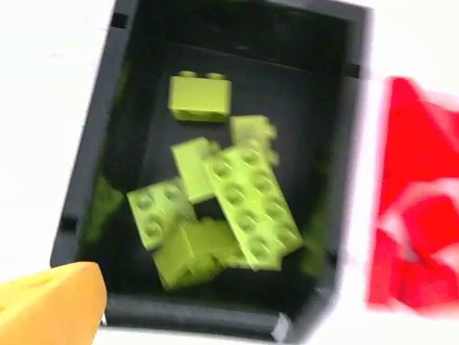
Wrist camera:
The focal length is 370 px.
Imagine someone sliding the black container at pixel (287,48) over to the lime green lego at pixel (197,98). Right or left, in the image?
Left
Which vertical direction in the image should the gripper move in to avoid contact with the black container at pixel (287,48)?
Down
Moving the gripper 0.06 m ahead, are its fingertips left short of the lime green lego at pixel (197,98)? Write 1 for yes and 0 for no.
1
